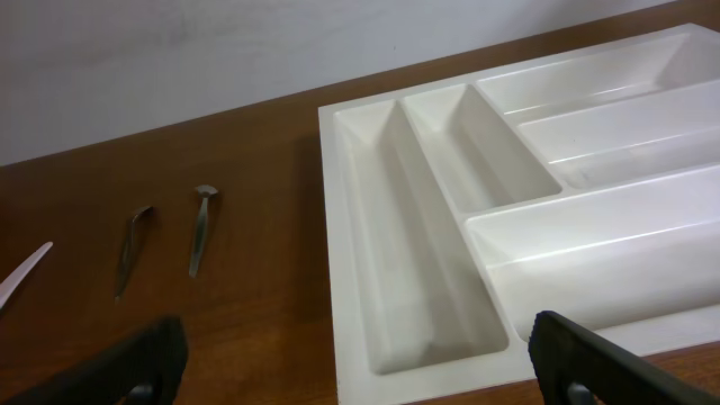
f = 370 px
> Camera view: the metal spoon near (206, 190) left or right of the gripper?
Left.
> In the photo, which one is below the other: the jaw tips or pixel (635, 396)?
In the photo, pixel (635, 396) is below the jaw tips.
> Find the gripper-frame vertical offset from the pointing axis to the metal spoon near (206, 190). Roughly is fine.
Move the gripper 10 cm down.
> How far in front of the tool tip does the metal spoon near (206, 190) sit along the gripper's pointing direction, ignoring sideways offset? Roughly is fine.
32 cm ahead.
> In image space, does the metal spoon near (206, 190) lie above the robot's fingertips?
Yes.
